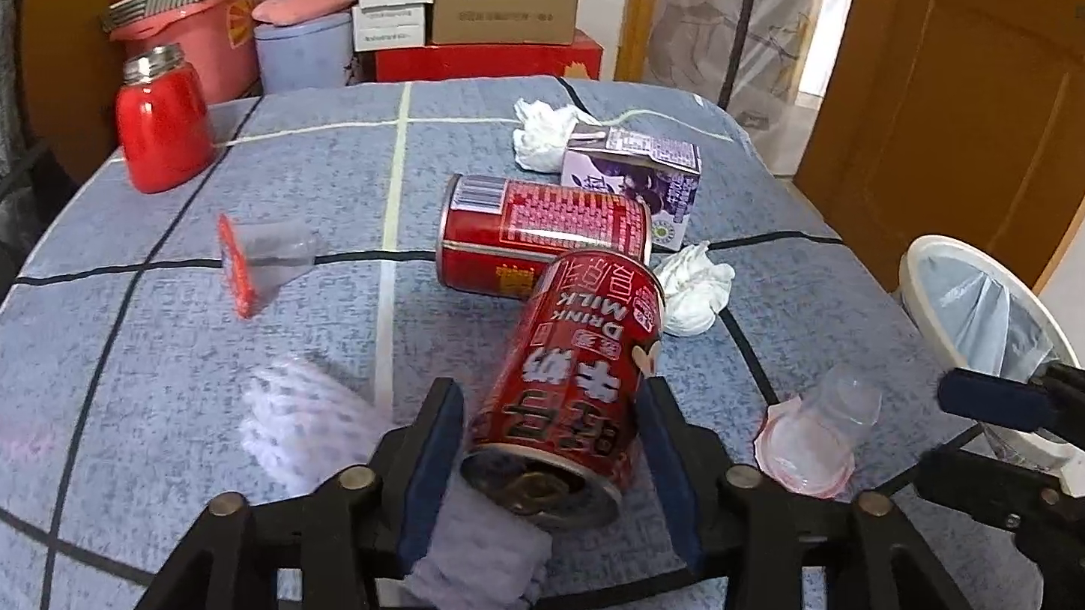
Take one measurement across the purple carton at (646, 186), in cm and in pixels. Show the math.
Physical size: about 6.9 cm
Opposite edges: (563, 165), (694, 199)
Size in pixels = sqrt((694 - 563)^2 + (199 - 165)^2) = 135 px
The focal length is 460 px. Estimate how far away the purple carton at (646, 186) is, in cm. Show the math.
Distance = focal length * physical size / size in pixels = 460 * 6.9 / 135 = 23.5 cm
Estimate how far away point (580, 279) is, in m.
0.15
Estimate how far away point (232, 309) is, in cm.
17.9
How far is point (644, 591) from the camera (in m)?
0.11
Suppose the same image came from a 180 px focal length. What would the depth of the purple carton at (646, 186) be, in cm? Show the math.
Distance = focal length * physical size / size in pixels = 180 * 6.9 / 135 = 9.2 cm
